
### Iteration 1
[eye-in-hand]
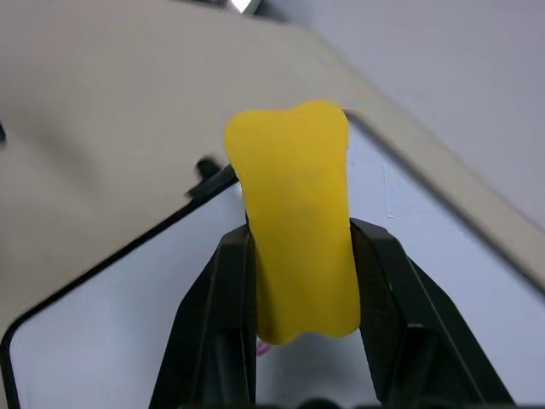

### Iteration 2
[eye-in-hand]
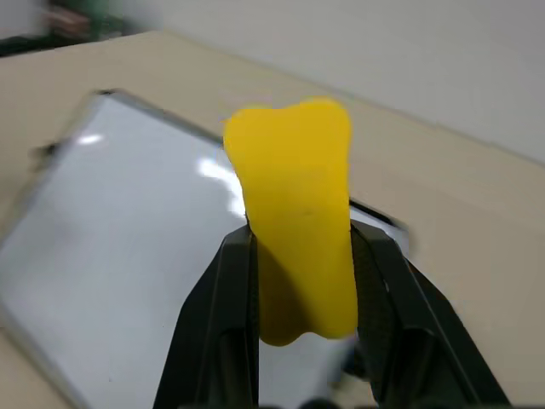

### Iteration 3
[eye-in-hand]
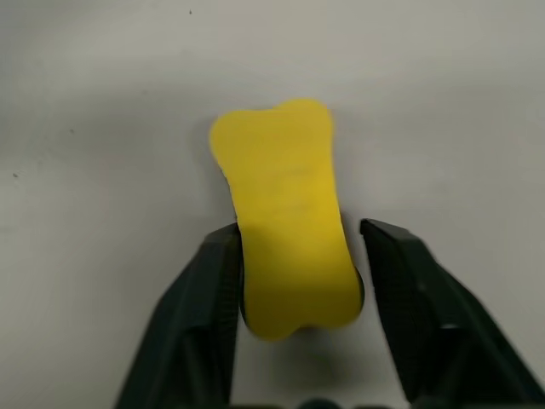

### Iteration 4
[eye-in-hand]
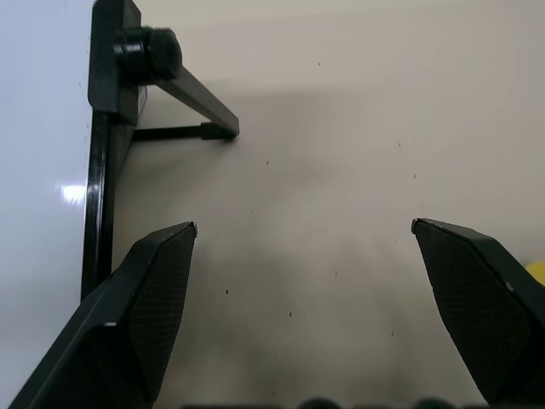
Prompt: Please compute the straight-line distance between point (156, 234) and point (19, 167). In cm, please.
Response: 4.4

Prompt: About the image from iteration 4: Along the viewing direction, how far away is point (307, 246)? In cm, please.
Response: 12.2

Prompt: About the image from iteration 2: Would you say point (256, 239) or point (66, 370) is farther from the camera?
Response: point (66, 370)

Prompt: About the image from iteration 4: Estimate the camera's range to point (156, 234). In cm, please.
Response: 8.6

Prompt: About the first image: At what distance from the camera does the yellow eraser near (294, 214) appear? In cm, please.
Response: 8.9

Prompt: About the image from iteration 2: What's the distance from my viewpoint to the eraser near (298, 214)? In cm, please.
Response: 9.1

